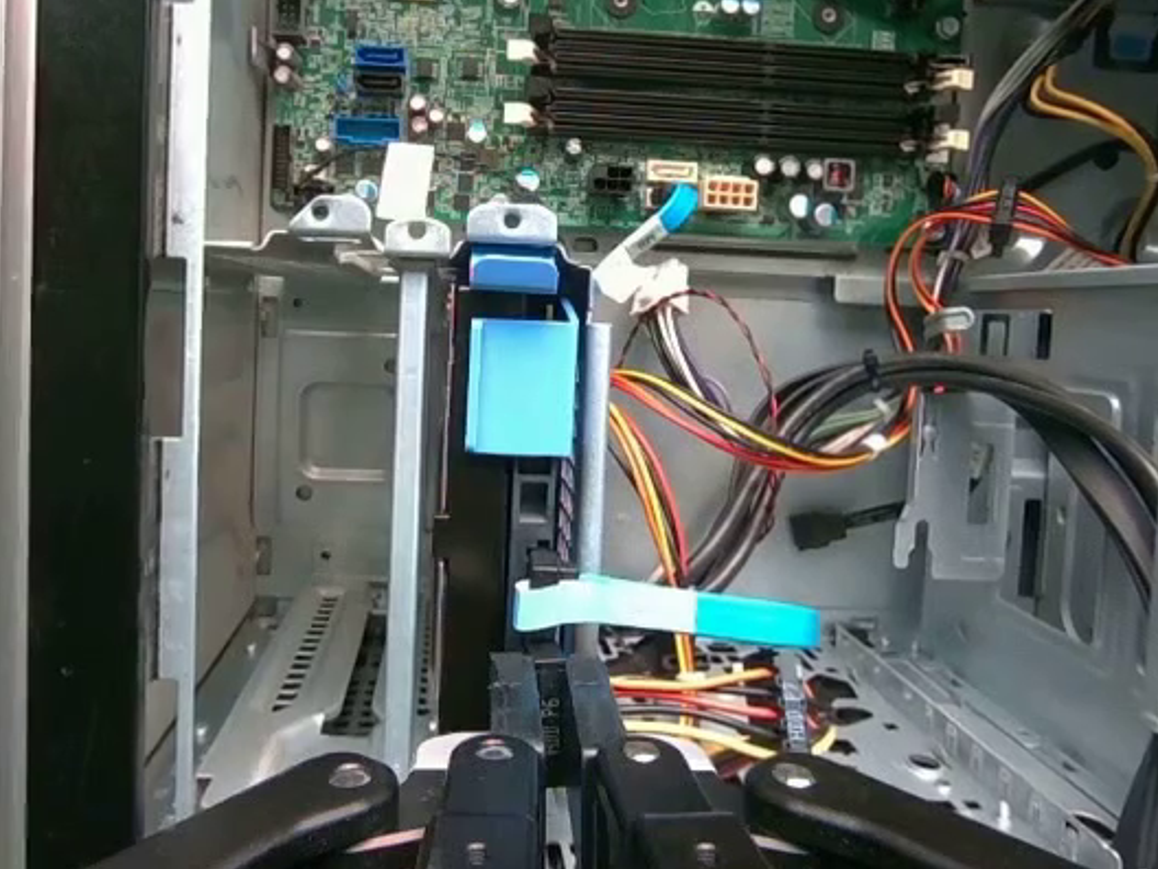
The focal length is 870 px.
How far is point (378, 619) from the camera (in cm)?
28.4
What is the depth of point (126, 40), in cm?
14.4
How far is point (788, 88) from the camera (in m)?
0.302
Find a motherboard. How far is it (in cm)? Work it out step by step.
Location: (571, 5)
Edge pixels: (273, 22), (959, 33)
Size in the image = sqrt((959 - 273)**2 + (33 - 22)**2) = 686 px
Actual size ~ 24.2 cm
Distance = focal length * actual size / size in the image = 870 * 24.2 / 686 = 30.7 cm
